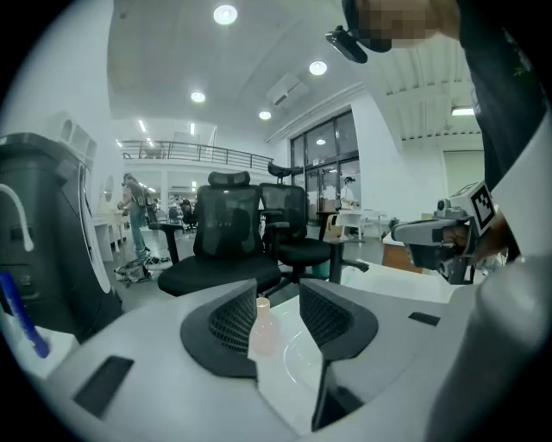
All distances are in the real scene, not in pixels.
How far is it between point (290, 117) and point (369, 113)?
3.656 metres

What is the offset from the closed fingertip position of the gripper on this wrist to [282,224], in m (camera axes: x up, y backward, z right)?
(0.033, -0.495, 0.014)

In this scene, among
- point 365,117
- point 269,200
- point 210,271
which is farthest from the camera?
point 365,117

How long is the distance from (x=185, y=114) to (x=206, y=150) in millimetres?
1955

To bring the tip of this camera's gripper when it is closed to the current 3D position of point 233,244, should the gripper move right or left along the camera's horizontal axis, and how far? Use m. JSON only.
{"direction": "left", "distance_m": 0.344}

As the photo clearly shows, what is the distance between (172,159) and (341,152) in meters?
6.632

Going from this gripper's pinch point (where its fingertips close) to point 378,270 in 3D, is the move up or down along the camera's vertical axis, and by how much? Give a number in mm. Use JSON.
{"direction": "down", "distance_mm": 189}

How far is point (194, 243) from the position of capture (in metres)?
0.842

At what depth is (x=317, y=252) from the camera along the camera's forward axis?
948 millimetres

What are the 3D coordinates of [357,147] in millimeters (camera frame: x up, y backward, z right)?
(2584, -3867, 2833)

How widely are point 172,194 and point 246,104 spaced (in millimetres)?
4997

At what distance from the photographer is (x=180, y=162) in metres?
4.144

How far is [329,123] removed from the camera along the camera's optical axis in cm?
456.2

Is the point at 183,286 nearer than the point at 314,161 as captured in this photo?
Yes

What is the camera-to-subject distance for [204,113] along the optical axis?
436.8 cm

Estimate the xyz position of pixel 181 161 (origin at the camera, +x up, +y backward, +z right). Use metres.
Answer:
(2.257, -4.159, -3.745)

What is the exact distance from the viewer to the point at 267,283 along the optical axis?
1.644 feet

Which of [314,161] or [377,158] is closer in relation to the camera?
[377,158]

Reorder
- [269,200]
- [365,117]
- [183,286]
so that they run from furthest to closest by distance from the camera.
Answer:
[365,117]
[269,200]
[183,286]

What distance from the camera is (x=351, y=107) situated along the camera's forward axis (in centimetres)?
342.4

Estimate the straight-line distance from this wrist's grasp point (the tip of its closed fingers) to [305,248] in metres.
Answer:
0.987

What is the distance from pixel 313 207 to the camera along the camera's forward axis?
576.3 centimetres

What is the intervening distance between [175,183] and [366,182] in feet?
23.821

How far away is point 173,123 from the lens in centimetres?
415.9

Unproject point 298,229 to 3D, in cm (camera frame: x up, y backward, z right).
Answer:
(-10.1, -136.8, 22.4)

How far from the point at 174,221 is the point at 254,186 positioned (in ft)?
16.700
